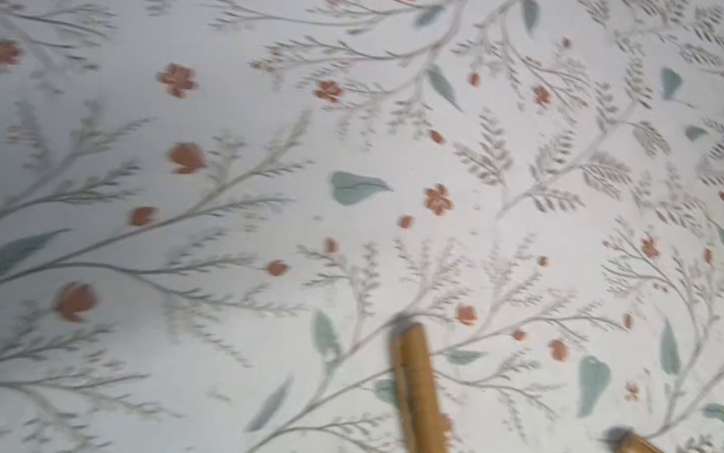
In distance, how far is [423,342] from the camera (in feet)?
0.848

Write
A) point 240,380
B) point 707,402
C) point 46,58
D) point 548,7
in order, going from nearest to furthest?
point 240,380 → point 46,58 → point 707,402 → point 548,7

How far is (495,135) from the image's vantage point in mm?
321

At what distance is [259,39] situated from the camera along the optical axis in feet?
0.997

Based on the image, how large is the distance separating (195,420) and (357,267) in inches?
3.65

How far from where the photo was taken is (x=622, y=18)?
15.13 inches

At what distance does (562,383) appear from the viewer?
27.9cm

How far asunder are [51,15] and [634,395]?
1.125 ft

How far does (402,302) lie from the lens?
27.4cm

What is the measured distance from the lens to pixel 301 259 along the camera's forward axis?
0.885 feet

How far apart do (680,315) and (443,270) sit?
0.154m

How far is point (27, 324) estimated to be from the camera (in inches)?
9.33

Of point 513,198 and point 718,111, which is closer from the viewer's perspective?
point 513,198

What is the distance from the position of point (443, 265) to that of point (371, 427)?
83mm

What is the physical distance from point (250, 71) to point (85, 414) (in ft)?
0.540

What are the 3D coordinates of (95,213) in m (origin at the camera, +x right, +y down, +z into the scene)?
(-0.111, -0.005, 0.256)

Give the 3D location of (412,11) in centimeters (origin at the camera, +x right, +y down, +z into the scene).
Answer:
(3.3, -12.3, 33.7)

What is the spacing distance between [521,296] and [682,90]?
214 mm

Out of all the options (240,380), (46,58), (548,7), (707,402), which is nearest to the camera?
(240,380)

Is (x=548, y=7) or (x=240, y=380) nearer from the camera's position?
(x=240, y=380)

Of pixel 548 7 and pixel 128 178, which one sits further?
pixel 548 7

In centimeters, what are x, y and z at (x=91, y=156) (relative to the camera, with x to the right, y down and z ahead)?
(-11.6, -2.9, 26.4)

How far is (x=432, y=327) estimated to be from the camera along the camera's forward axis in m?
0.273
